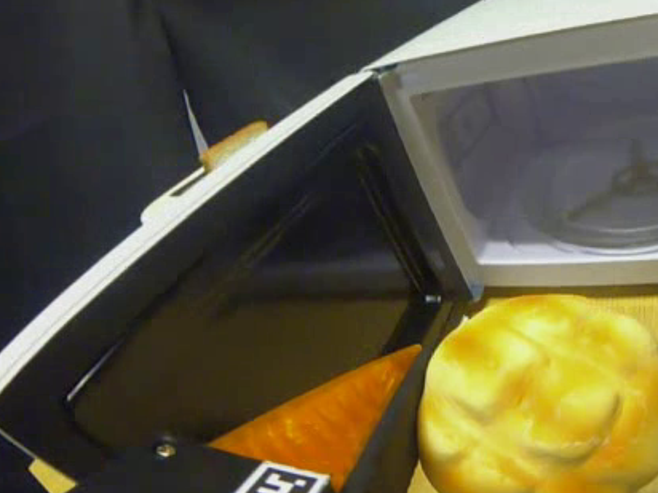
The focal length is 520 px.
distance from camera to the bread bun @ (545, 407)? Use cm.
10.9cm
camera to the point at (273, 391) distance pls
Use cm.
25.8cm
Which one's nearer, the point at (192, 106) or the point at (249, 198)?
The point at (249, 198)
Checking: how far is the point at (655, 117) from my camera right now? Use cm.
45.2cm
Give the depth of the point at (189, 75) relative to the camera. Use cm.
98.4cm
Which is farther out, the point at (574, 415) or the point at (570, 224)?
The point at (570, 224)
